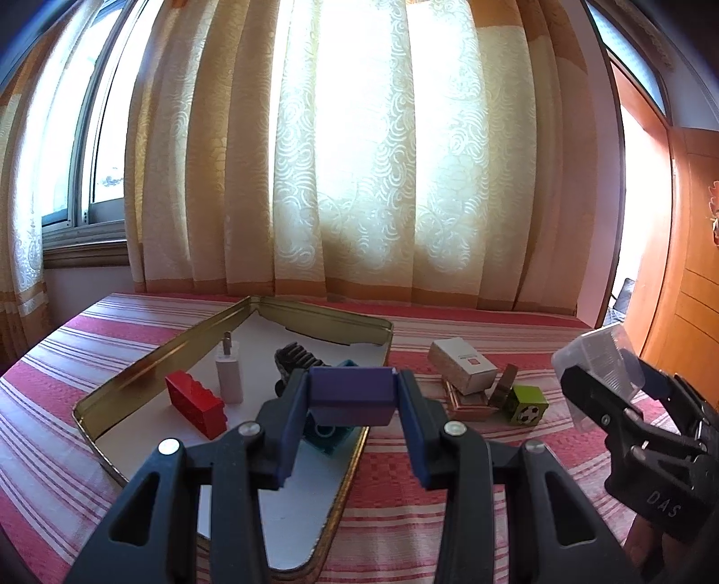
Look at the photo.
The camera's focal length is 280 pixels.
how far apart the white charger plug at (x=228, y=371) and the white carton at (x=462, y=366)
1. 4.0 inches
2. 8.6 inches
2
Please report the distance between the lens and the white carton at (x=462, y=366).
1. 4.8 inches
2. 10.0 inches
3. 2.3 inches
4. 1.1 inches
2
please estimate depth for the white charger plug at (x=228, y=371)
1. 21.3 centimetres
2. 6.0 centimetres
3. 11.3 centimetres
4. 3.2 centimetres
1
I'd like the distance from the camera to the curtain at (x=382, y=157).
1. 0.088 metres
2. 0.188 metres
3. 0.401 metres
3
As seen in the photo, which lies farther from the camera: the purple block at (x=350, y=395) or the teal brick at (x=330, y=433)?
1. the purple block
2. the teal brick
2
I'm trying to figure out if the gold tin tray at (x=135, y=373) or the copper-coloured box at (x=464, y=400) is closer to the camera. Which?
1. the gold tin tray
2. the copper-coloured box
1
